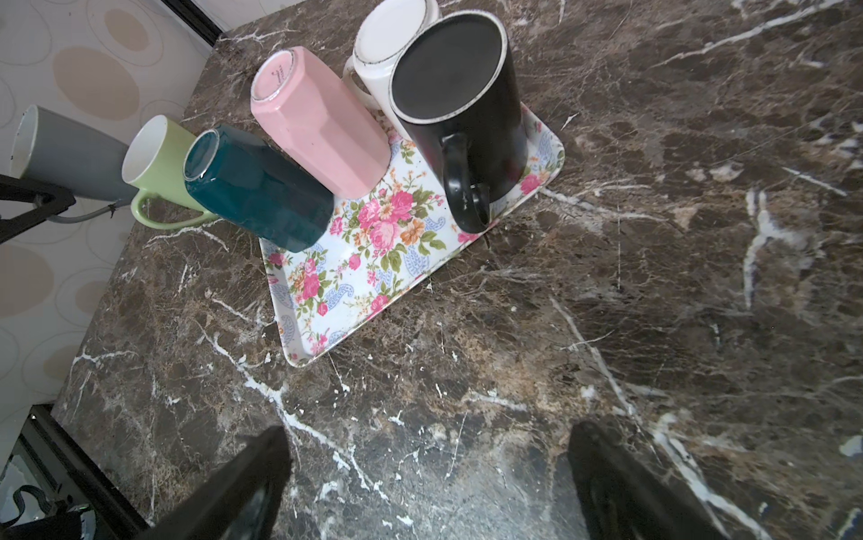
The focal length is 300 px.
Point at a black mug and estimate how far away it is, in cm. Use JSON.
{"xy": [453, 91], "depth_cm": 17.9}
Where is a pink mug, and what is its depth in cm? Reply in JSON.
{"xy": [307, 109], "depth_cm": 23.6}
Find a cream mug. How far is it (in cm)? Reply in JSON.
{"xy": [397, 19], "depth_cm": 24.3}
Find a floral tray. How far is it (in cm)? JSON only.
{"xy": [393, 235], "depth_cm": 28.8}
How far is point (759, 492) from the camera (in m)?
0.152
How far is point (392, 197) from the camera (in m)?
0.301
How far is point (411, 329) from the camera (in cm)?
25.7
